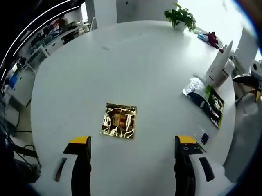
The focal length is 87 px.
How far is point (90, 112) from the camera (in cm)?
16.9
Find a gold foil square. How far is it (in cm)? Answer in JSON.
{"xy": [119, 121], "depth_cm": 16.0}
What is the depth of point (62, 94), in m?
0.197
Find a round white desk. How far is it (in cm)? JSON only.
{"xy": [122, 64], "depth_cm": 24.8}
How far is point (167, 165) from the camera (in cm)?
11.1
